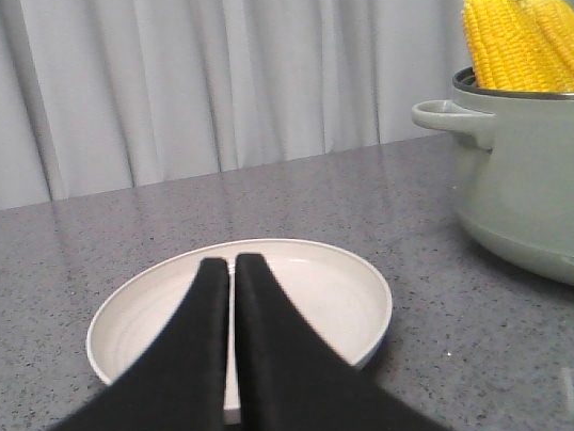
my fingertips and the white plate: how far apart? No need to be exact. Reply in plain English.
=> From the fingertips, the distance to the white plate comes to 0.28 metres.
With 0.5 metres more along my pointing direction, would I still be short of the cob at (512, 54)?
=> No
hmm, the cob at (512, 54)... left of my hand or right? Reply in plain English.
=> The cob at (512, 54) is positioned to the gripper's right.
